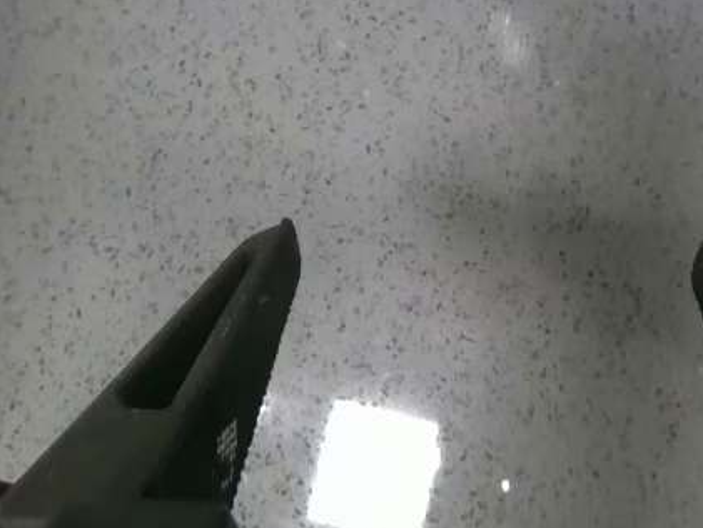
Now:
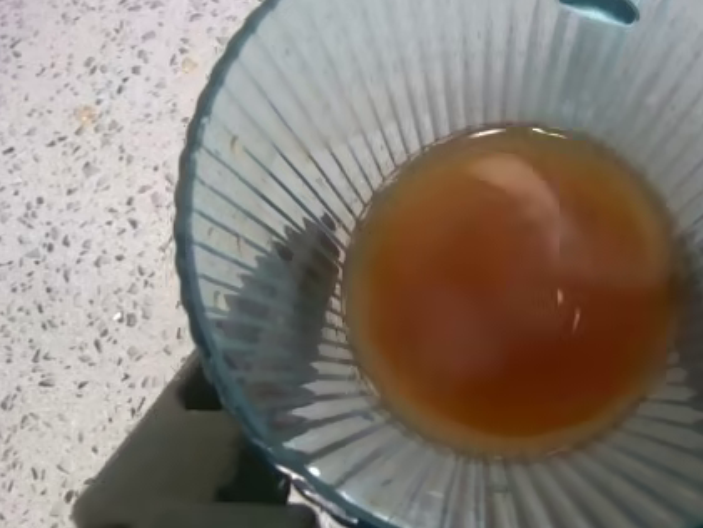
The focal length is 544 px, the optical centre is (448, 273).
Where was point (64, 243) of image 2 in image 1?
out of view
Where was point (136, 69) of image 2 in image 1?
out of view
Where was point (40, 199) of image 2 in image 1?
out of view
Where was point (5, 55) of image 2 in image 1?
out of view
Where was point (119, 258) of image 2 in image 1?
out of view
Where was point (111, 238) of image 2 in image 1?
out of view
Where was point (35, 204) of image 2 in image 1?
out of view
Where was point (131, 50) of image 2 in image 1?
out of view
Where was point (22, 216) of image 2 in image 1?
out of view
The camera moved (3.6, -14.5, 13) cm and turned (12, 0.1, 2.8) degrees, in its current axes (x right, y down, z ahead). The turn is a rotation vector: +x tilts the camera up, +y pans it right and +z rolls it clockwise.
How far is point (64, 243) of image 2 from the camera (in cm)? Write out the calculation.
Match in image 1: out of view, so can't triangulate
Depth by eye ≈ 18.2 cm
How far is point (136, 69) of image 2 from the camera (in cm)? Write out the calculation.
Match in image 1: out of view, so can't triangulate
Depth by eye ≈ 19.7 cm
